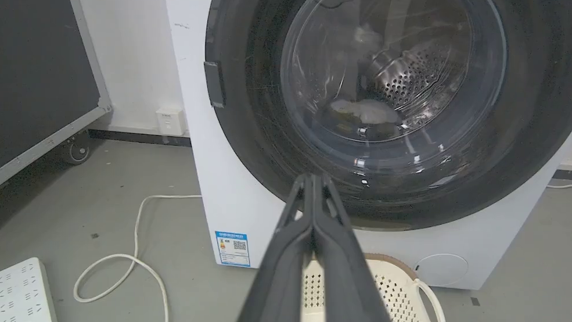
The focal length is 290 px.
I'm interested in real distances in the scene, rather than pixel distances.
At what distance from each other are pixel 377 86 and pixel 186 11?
0.29m

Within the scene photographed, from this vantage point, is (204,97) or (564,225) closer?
(204,97)

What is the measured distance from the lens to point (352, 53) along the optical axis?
0.42m

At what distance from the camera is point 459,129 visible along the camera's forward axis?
0.42 metres

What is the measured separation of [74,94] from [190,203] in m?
0.55

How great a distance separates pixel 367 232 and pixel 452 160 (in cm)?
22.3

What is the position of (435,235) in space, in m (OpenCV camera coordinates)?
(0.293, 0.146, 0.528)

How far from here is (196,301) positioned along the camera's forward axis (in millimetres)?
641

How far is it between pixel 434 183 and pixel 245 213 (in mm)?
353

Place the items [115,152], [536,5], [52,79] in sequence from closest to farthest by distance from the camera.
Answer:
[536,5]
[52,79]
[115,152]

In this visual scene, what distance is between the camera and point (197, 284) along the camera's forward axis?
676 millimetres

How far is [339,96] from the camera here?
46.0cm

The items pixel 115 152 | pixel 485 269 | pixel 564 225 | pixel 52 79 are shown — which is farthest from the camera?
pixel 115 152

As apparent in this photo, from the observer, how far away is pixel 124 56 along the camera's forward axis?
3.481ft

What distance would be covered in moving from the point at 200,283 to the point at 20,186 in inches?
31.81

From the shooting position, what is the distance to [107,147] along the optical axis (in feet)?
4.08

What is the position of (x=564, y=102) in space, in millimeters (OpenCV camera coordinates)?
(348, -75, 313)

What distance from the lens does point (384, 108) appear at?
1.489ft

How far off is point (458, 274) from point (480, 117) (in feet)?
1.25

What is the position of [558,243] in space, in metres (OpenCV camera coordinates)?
(0.794, 0.243, 0.726)

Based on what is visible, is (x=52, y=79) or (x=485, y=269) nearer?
(x=485, y=269)

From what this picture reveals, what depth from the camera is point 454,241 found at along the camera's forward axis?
52.8cm

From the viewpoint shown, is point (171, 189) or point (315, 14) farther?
point (171, 189)
